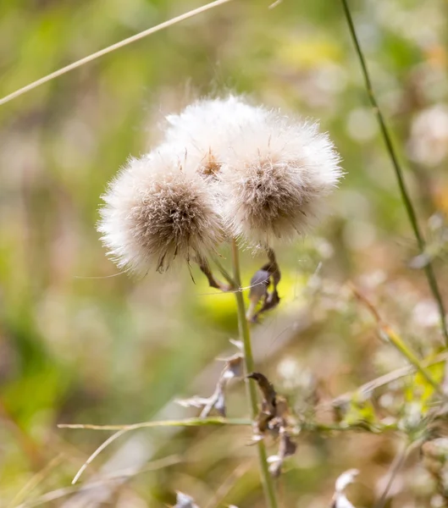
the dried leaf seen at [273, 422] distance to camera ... 0.195 m.
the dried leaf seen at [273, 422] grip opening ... 0.006 m.
